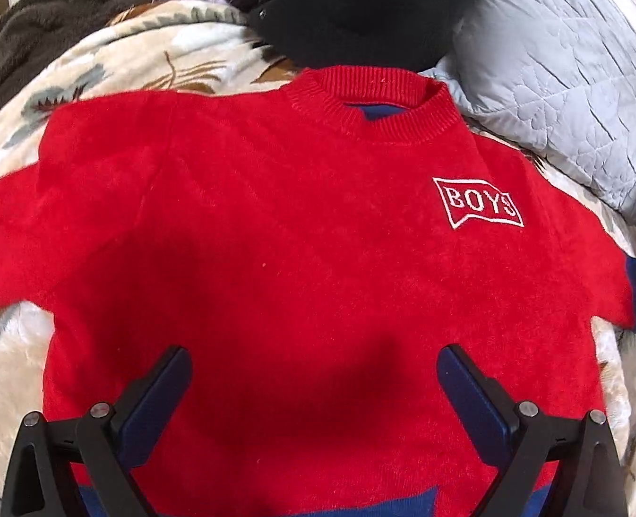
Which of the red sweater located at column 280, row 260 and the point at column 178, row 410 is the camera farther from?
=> The red sweater located at column 280, row 260
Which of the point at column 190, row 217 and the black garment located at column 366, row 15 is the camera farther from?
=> The black garment located at column 366, row 15
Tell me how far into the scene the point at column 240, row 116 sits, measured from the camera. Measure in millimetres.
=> 190 millimetres
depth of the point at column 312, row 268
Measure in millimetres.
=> 147 millimetres
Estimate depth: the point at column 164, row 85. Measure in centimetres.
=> 21.3 centimetres
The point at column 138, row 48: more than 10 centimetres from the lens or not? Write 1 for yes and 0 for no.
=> 1
